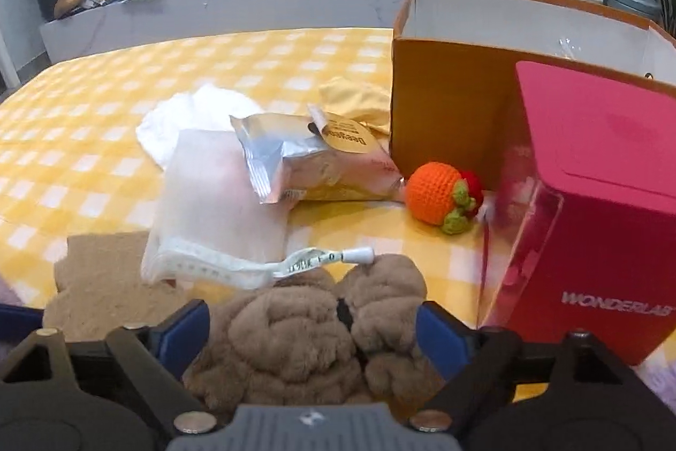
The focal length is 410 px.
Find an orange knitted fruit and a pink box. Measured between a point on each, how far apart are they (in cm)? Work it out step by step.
Orange knitted fruit: at (428, 194), depth ≈ 25.9 cm
Pink box: at (619, 218), depth ≈ 12.3 cm
Offset across the image ≈ 4.5 cm
Depth offset = 25.9 − 12.3 = 13.6 cm
Straight-line distance = √(offset across the image² + depth offset²) = √(4.5² + 13.6²) = 14.3 cm
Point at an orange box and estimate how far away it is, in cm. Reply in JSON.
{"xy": [453, 76], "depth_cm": 24.2}
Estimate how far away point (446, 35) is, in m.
0.41
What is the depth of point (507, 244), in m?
0.18
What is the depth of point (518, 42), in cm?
38.2
